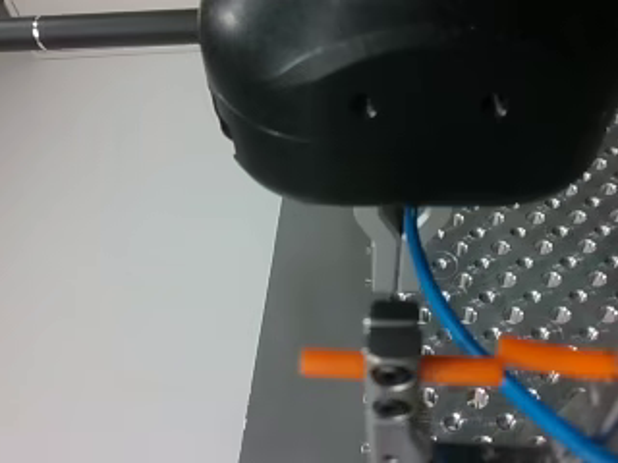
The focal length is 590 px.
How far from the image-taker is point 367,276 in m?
0.277

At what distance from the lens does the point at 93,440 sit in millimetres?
247

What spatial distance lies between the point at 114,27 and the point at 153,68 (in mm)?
119

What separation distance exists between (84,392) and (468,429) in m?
0.165

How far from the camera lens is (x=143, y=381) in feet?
0.863

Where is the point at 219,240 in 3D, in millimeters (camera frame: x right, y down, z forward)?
(-48, 5, 321)

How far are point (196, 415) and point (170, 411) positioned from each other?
0.011 m

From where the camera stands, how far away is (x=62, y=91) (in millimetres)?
458

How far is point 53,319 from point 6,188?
12.3 cm

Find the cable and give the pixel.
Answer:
[450, 319]

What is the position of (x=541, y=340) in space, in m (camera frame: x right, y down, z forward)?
(0.099, 0.046, 0.242)

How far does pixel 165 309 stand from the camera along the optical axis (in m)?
0.291

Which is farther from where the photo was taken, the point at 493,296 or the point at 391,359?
the point at 493,296

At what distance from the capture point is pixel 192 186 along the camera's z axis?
0.357 meters

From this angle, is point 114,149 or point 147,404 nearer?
point 147,404

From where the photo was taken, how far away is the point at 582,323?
245 millimetres

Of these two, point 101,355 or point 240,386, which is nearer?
point 240,386

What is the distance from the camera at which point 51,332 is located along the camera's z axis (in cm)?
29.1
